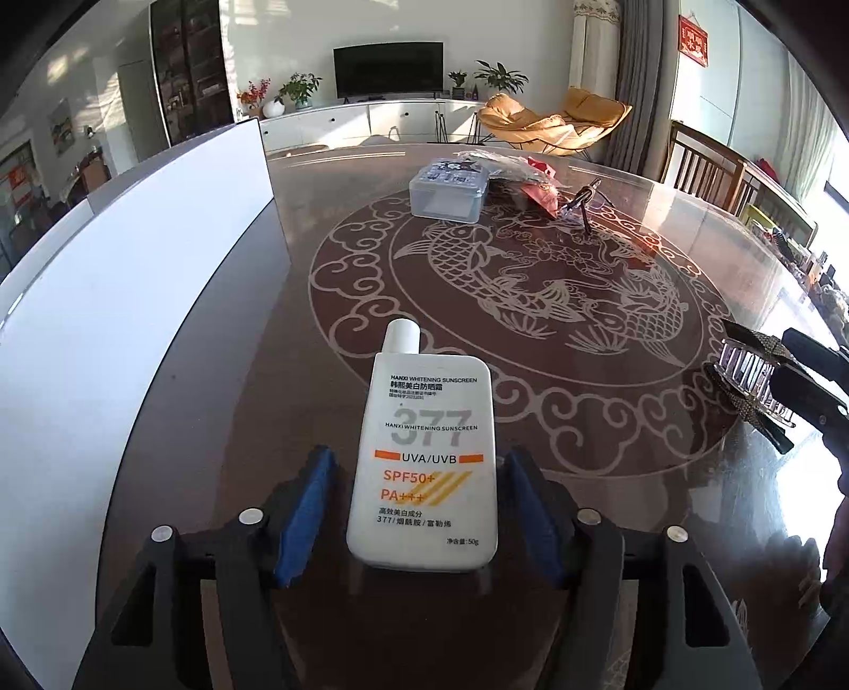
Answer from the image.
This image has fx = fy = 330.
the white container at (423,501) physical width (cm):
4.7
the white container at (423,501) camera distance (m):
0.098
